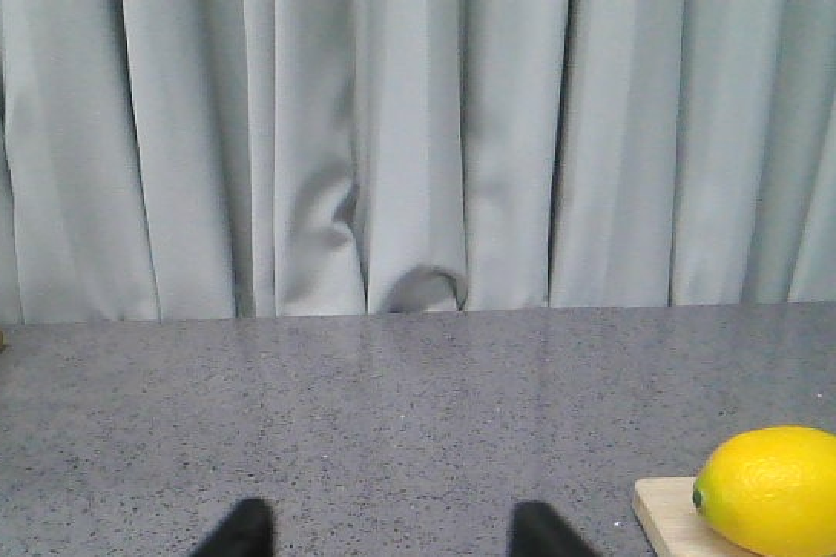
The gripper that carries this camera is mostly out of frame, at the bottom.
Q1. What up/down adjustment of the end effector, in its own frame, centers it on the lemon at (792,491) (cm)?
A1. Down by 12.3 centimetres

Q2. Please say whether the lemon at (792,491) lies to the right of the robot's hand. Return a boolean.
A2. True

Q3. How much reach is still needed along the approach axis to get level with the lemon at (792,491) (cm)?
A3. About 21.2 centimetres

